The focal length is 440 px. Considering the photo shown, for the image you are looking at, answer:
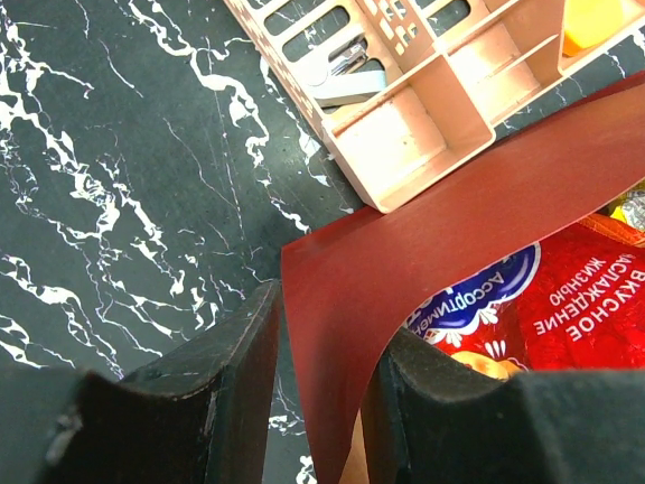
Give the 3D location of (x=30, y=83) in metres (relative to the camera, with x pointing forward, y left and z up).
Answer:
(0.336, 0.228, 0.124)

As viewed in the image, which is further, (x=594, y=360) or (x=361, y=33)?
(x=361, y=33)

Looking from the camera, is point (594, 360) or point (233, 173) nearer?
point (594, 360)

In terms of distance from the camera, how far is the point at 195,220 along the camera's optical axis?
0.356m

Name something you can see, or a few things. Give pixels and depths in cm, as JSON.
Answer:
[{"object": "chip bag", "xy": [596, 305], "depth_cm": 23.3}]

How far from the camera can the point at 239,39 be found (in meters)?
0.336

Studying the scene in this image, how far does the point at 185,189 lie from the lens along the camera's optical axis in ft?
1.155

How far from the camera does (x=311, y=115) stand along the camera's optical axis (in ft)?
1.000

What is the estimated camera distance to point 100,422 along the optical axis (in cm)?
3.7

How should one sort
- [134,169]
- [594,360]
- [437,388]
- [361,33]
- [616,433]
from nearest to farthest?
1. [616,433]
2. [437,388]
3. [594,360]
4. [361,33]
5. [134,169]

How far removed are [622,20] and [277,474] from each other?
17.43 inches

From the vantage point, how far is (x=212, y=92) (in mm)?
341

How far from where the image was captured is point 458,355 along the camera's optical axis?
250mm

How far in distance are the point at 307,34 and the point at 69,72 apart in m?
0.187

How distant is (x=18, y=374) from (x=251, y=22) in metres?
0.302

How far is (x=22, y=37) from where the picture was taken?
13.04 inches

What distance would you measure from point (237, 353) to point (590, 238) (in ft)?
0.819

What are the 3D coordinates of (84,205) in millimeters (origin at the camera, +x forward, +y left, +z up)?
(351, 193, 30)
